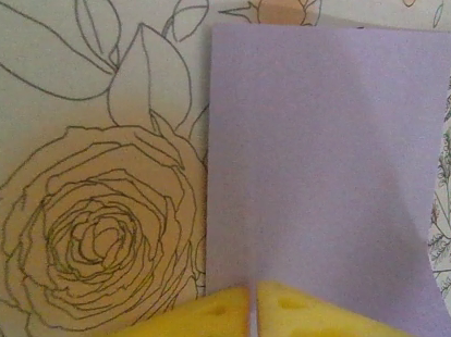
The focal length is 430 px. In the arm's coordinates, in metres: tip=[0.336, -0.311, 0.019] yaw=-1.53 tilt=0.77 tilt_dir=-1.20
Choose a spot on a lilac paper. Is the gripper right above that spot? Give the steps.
Lilac paper: pixel (326, 115)
Where the gripper would land: (246, 299)
Offset right in the picture ≈ 0.023 m
Offset up in the picture ≈ 0.039 m
Picture right, in the arm's axes = (cos(yaw), sin(yaw)) = (cos(-1.53), sin(-1.53)) = (0.041, -0.999)
Picture up, in the arm's axes = (-sin(yaw), cos(yaw)) = (0.999, 0.041)
Move = offset right × picture right + offset up × picture up = 0.023 × (0.041, -0.999) + 0.039 × (0.999, 0.041) = (0.040, -0.021) m
New position = tip + move = (0.336, -0.311) + (0.040, -0.021) = (0.376, -0.332) m
Distance to move = √(0.040² + (-0.021)²) = 0.045 m
Lined up (within 0.02 m)? 0.045 ≥ 0.02, so no
